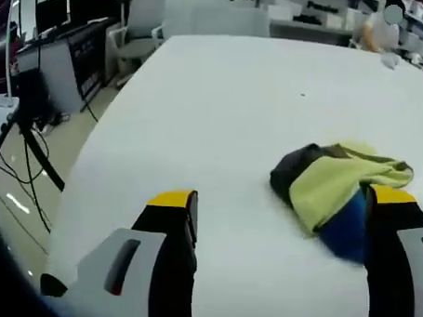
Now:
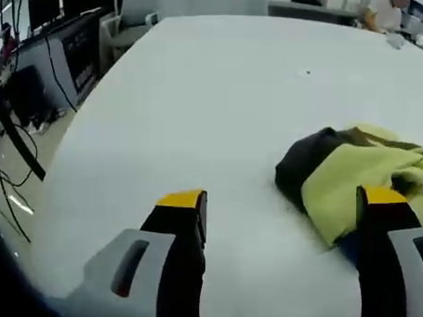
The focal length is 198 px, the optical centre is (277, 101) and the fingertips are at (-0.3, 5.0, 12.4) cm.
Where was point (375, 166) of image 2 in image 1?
[347, 175]
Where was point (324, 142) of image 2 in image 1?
[309, 155]
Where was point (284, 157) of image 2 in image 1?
[277, 166]
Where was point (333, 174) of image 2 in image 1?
[313, 179]
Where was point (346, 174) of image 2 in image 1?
[323, 179]
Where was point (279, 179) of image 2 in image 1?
[272, 183]
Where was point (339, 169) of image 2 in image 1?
[319, 176]
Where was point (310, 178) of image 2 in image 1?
[295, 181]
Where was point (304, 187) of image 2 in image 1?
[291, 188]
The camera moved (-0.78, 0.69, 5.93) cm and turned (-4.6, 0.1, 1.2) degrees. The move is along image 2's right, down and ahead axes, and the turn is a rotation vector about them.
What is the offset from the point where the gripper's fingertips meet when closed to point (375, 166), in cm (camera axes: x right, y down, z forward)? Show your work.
Same point in image 1: (347, 175)
Lens distortion: too large to triangulate
Estimated depth ~ 16.7 cm
Right of the camera ~ 9.4 cm
Down from the camera ~ 6.3 cm
From the fingertips = (right, down, depth) - fingertips = (9.4, 6.3, 16.7) - (-0.3, 5.0, 12.4) = (9.7, 1.3, 4.3) cm
If I closed now, would that point be between the fingertips? no
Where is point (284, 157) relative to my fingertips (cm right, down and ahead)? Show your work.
Same point in image 1: (277, 166)
Lens distortion: small
With the camera's turn undone = (277, 166) rotated by (4.6, -0.1, -1.2) degrees = (278, 149)
Disparity in y = 149 - 157 = -8 px, too small to triangulate
Estimated depth ~ 20.0 cm
Right of the camera = (x - centre x) * depth / focal length = (284 - 277) * 20.0 / 198 = 0.7 cm
Down from the camera = (y - centre y) * depth / focal length = (157 - 101) * 20.0 / 198 = 5.7 cm
From the fingertips = (right, down, depth) - fingertips = (0.7, 5.7, 20.0) - (-0.3, 5.0, 12.4) = (1.0, 0.7, 7.6) cm
If I closed now, would that point be between the fingertips? no
